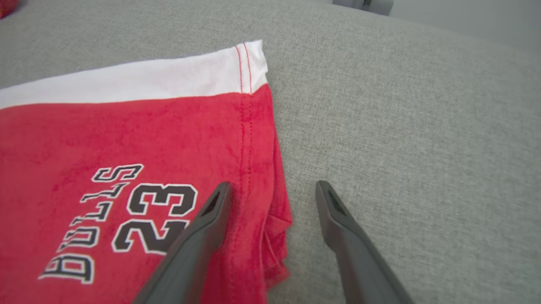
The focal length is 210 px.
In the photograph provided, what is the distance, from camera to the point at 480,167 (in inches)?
4.36

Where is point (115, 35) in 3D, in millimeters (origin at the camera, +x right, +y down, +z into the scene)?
(-131, -113, 170)

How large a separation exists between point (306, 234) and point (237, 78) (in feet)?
0.338

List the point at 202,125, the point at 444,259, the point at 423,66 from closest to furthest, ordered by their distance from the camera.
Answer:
the point at 444,259, the point at 202,125, the point at 423,66

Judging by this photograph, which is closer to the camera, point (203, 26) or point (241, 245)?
point (241, 245)

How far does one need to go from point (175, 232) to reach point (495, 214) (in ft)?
0.514

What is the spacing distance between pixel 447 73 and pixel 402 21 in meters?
0.073

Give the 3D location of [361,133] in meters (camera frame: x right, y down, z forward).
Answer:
(0.052, -0.020, 0.120)

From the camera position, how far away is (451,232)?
98 mm

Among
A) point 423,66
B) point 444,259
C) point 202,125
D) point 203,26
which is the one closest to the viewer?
point 444,259

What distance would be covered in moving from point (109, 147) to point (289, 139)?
0.340 ft

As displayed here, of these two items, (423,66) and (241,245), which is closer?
(241,245)

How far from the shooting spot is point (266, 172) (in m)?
0.109

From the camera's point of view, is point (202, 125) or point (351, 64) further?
point (351, 64)

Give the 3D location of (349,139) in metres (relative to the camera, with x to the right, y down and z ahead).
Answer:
(0.045, -0.017, 0.119)

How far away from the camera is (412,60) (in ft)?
0.484

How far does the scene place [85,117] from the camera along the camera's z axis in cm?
12.5

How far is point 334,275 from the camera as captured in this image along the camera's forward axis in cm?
9.3

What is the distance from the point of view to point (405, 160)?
113 millimetres

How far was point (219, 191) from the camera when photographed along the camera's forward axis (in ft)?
0.317

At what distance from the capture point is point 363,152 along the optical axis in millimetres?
115

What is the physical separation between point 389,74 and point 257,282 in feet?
0.501

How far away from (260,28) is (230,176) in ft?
0.432
